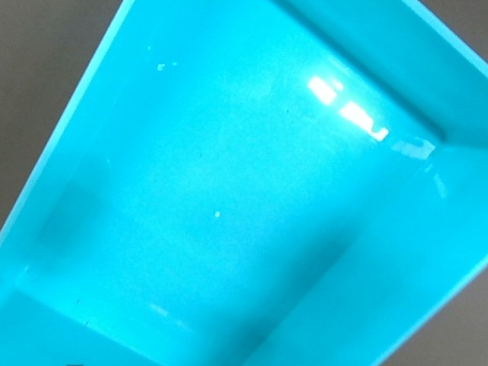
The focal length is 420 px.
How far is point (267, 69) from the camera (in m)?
0.29
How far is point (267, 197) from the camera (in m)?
0.33
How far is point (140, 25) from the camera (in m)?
0.23
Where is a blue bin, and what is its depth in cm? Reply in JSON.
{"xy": [278, 171], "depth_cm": 32.0}
